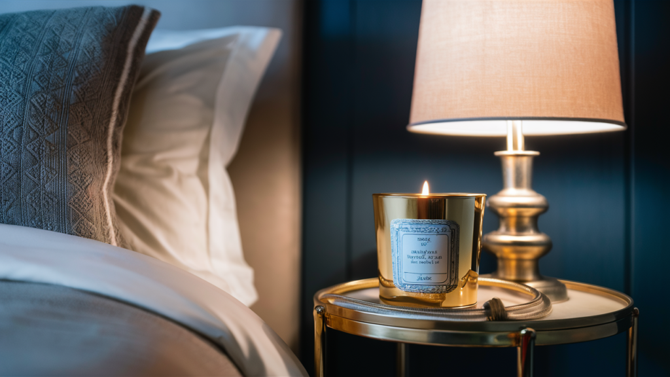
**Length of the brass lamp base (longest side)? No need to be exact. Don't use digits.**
Nineteen centimetres

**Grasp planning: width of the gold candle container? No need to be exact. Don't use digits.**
Ten centimetres

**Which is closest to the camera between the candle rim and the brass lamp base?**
The candle rim

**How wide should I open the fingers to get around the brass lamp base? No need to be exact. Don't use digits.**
Eight centimetres

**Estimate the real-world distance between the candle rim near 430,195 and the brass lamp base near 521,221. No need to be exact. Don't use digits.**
Nineteen centimetres

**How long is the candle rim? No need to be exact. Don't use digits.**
Eleven centimetres

